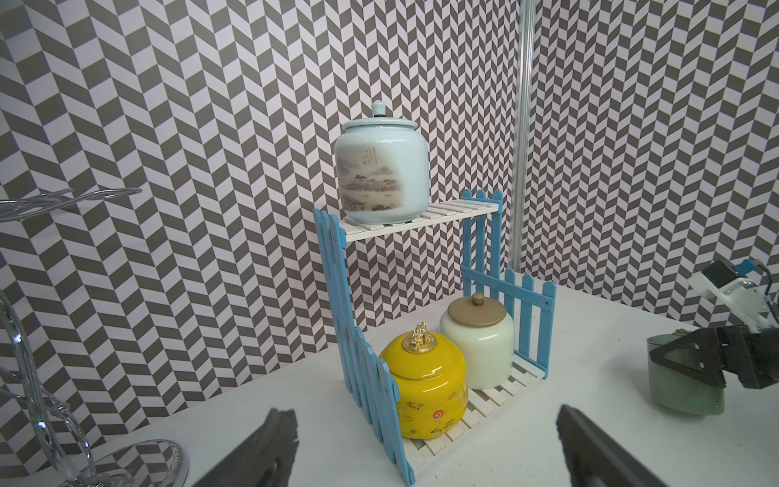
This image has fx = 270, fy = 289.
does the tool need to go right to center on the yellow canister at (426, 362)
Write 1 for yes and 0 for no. 1
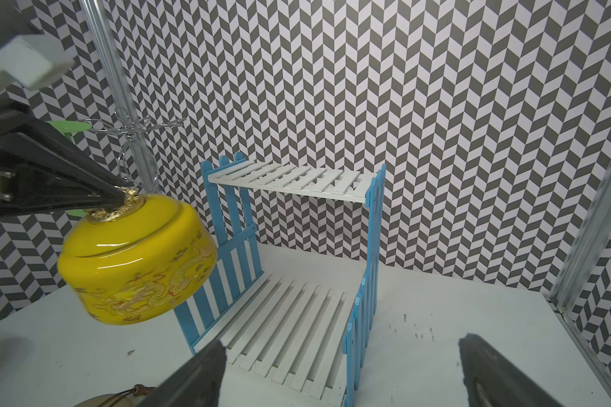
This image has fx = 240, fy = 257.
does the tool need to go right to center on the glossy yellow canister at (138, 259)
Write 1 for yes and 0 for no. 0
